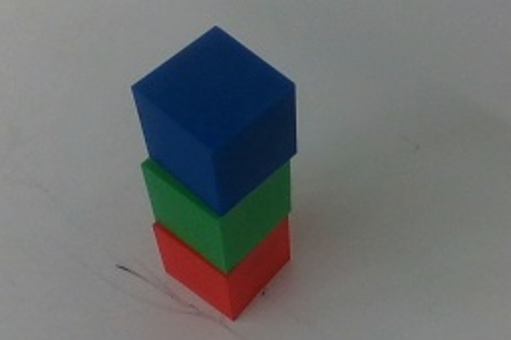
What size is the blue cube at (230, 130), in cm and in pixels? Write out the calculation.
Real size: about 6.8 cm
Endpoints: (170, 57), (268, 175)
Size in the image = sqrt((268 - 170)^2 + (175 - 57)^2) = 153 px
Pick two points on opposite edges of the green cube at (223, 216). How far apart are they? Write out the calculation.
Real size: about 6.3 cm
Endpoints: (156, 214), (283, 218)
Size in the image = sqrt((283 - 156)^2 + (218 - 214)^2) = 127 px
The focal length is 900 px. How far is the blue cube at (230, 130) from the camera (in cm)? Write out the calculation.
Distance from the camera = focal length * real size / size in the image = 900 * 6.8 / 153 = 40.0 cm
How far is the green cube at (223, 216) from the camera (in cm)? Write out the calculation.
Distance from the camera = focal length * real size / size in the image = 900 * 6.3 / 127 = 44.6 cm
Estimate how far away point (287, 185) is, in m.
0.436
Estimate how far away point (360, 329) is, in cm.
48.8
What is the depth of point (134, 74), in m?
0.573
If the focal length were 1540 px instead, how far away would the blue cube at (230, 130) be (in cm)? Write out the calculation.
Distance from the camera = focal length * real size / size in the image = 1540 * 6.8 / 153 = 68.4 cm
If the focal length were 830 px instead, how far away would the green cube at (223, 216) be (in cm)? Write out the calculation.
Distance from the camera = focal length * real size / size in the image = 830 * 6.3 / 127 = 41.2 cm
